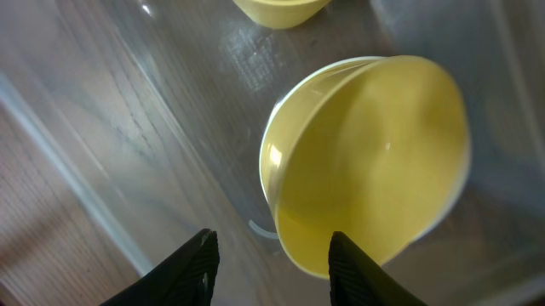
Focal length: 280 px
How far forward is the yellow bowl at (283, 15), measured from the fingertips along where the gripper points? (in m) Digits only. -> 0.127
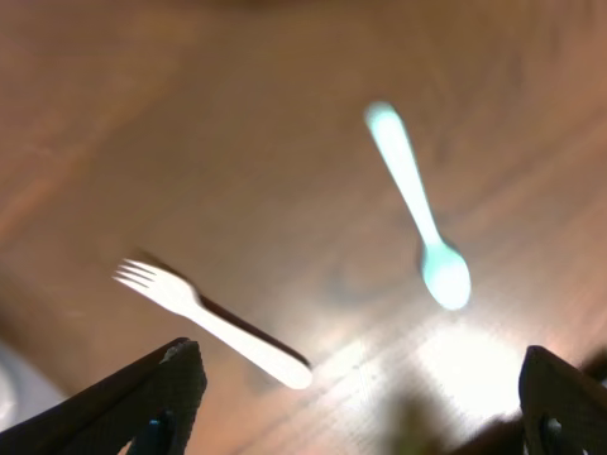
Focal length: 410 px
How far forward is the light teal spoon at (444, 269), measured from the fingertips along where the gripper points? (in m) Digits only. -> 0.198
